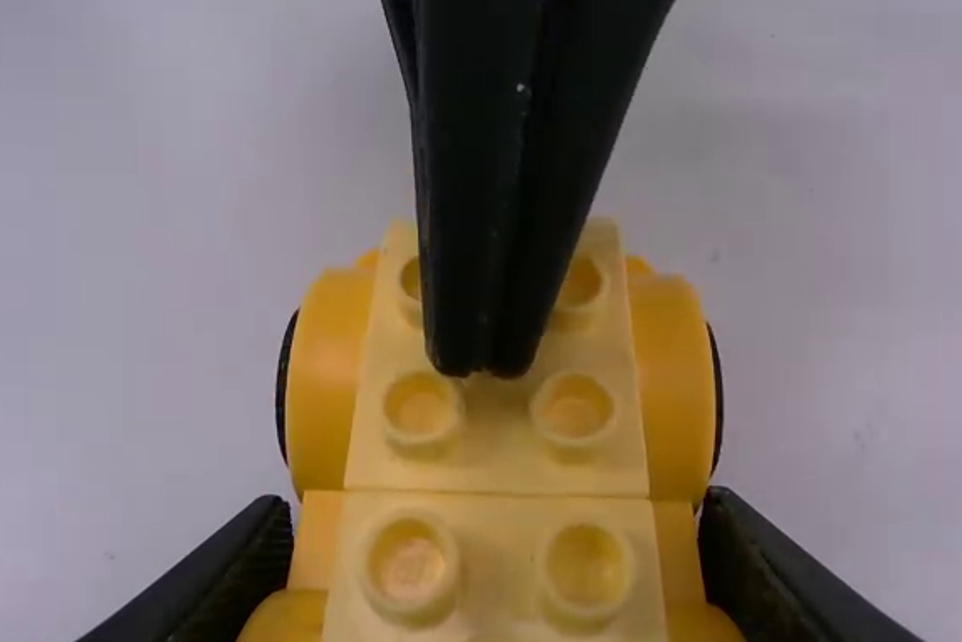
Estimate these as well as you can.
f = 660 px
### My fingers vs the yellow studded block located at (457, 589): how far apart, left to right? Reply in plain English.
Something like 0.3 cm to the left.

